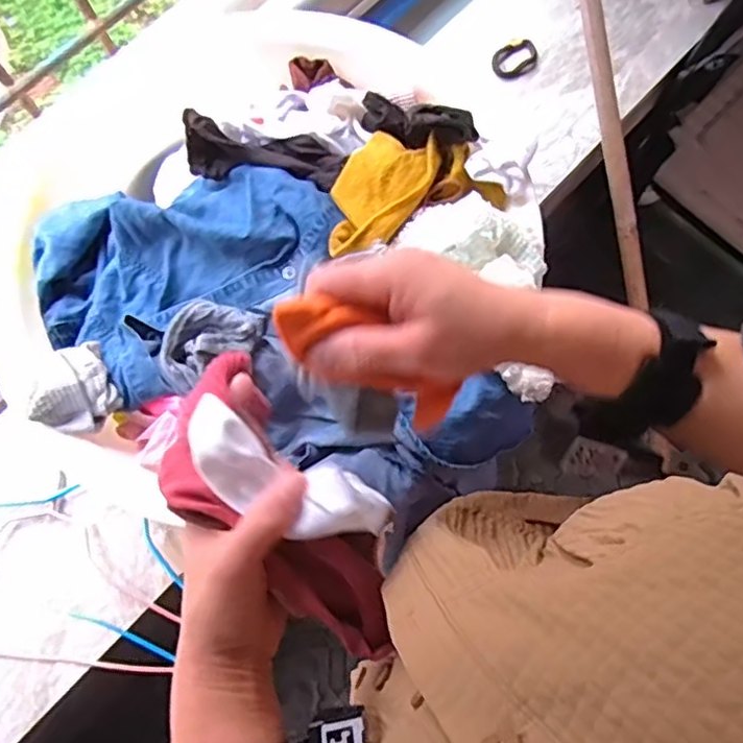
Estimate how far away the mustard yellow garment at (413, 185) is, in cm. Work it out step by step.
Endpoints: (328, 242), (503, 187)
True size ≈ 15.8 cm
Size in pixels = √((503 − 328)² + (242 − 187)²) = 183 px
Focal length ≈ 660 px
Depth = focal length × true size / size in pixels = 660 × 15.8 / 183 = 57.0 cm
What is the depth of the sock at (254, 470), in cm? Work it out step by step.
Endpoints: (188, 421), (386, 532)
True size ≈ 12.3 cm
Size in pixels = √((386 − 188)² + (532 − 421)²) = 227 px
Depth = focal length × true size / size in pixels = 660 × 12.3 / 227 = 35.8 cm
